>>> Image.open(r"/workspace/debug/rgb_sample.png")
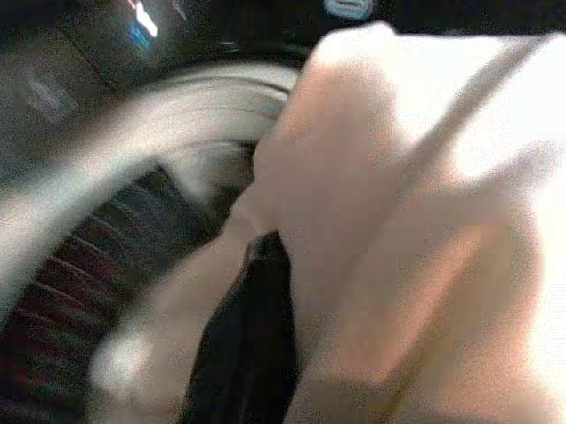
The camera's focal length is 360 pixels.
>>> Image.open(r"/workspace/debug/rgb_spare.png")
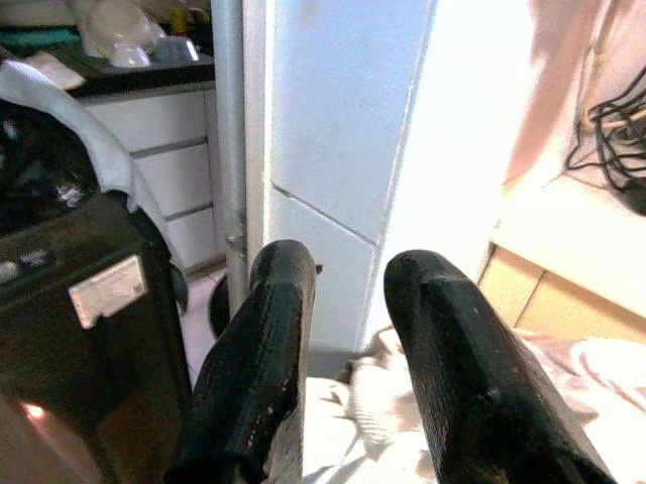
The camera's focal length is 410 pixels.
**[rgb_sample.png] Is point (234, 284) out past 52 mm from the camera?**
yes

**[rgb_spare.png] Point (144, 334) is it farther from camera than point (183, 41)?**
no

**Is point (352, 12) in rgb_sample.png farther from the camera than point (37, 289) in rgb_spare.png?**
no

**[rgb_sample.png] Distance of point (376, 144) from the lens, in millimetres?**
73 mm

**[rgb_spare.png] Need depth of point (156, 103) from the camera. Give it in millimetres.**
991 mm

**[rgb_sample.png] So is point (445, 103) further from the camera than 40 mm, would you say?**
yes

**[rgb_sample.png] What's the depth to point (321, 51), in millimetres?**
104 mm

